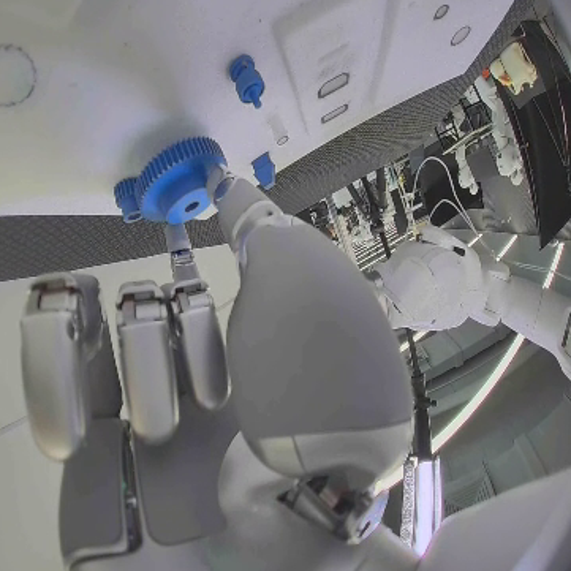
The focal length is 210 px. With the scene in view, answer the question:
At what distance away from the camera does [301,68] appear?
0.316 ft

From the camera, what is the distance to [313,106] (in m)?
0.138

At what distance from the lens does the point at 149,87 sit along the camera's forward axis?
63 millimetres

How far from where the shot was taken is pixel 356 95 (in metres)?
0.145

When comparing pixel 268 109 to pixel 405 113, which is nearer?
pixel 268 109

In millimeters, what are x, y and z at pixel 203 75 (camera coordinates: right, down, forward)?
(-35, -78, 74)

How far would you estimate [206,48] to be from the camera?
0.062m

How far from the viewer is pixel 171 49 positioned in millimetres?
54

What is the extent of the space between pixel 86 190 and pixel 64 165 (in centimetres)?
2.9

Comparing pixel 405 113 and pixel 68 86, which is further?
pixel 405 113

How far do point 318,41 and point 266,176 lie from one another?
110 millimetres

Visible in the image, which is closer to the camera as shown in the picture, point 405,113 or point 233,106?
point 233,106

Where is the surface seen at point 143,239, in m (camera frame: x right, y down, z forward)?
(-0.178, -0.044, 0.226)

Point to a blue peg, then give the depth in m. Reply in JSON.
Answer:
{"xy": [247, 78], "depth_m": 0.079}

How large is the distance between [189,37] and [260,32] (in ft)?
0.105

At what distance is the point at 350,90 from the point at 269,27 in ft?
0.310

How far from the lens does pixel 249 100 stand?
87 millimetres

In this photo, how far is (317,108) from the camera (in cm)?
14.2

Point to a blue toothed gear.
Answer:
(177, 184)
